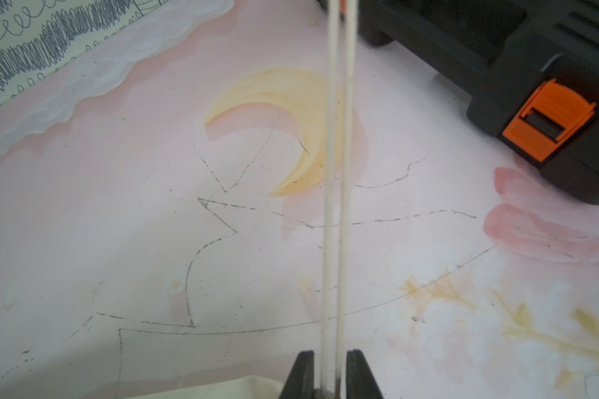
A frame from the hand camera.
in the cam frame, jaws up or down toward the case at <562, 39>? up
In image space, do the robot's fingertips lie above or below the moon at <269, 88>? below
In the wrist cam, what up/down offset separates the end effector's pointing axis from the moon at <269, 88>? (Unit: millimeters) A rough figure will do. up by 83 millimeters
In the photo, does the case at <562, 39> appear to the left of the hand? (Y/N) N
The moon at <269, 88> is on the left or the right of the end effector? left
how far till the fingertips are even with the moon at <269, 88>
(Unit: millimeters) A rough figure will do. 241 millimeters
